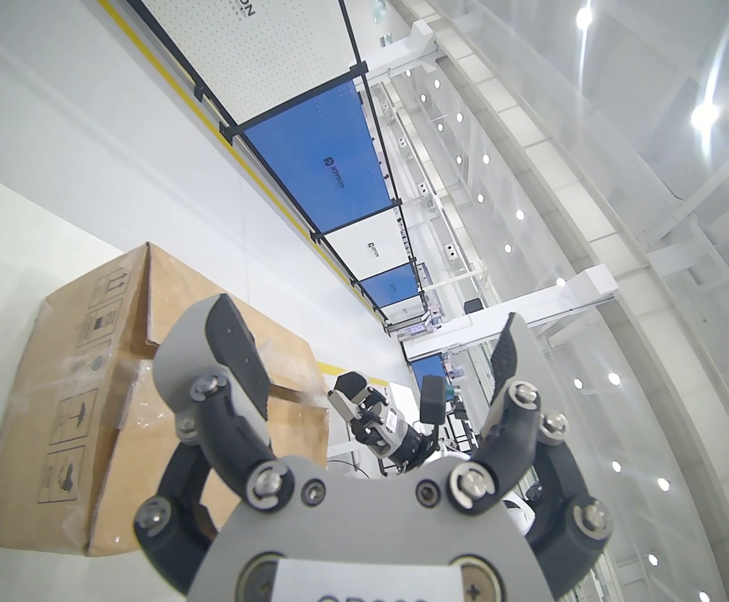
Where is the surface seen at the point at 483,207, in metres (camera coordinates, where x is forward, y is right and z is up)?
(10.152, 4.158, 3.513)

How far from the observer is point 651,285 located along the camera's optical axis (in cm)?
655.3

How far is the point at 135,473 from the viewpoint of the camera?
175mm

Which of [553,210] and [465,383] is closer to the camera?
[553,210]

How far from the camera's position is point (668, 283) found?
20.917ft

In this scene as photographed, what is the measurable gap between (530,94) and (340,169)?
9.425 metres

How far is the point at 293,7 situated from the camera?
1.492m

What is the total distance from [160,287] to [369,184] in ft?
9.544

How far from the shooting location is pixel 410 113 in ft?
35.430

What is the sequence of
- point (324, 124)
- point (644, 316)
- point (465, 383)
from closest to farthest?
point (324, 124), point (644, 316), point (465, 383)

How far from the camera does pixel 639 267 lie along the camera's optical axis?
672.6cm

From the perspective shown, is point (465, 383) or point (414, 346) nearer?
point (414, 346)

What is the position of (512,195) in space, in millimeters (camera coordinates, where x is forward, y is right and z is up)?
(9235, 4800, 3628)

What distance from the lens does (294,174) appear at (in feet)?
8.329

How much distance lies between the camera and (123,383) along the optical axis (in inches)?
7.31

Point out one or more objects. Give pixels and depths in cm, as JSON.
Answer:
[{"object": "box", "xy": [97, 365], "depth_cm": 18.9}]

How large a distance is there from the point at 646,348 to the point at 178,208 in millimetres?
9308

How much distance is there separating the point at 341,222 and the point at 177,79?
192.1cm
